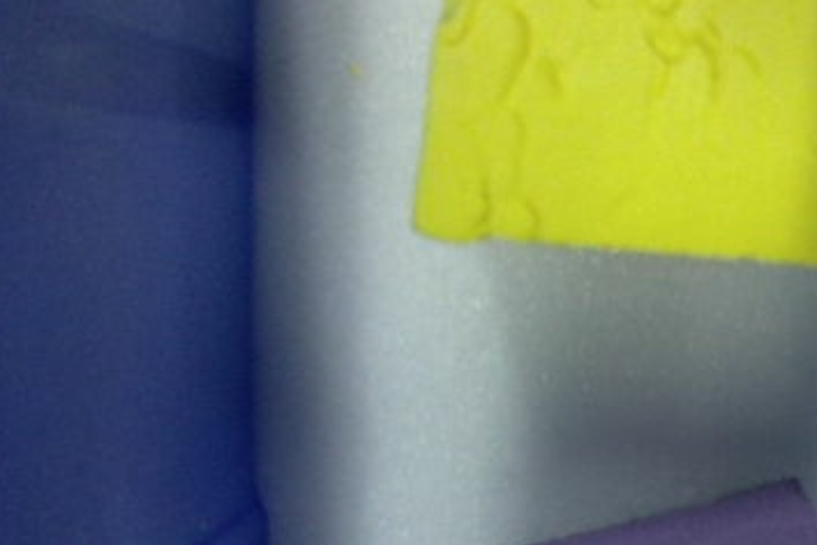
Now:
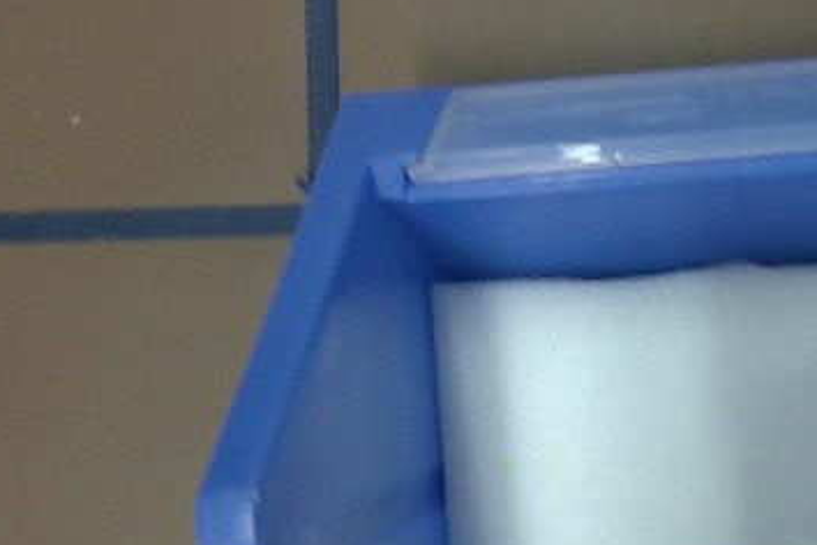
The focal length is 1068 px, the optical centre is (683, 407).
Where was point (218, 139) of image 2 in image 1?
out of view
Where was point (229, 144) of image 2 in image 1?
out of view
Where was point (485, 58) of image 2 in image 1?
out of view
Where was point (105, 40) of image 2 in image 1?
out of view
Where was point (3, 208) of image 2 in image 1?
out of view
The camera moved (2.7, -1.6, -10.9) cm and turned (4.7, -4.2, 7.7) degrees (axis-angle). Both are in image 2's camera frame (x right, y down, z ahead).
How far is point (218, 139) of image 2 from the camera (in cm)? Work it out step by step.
Same point in image 1: out of view, so can't triangulate
Depth by eye ≈ 32.9 cm
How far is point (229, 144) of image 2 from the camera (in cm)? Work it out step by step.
Same point in image 1: out of view, so can't triangulate
Depth by eye ≈ 32.9 cm
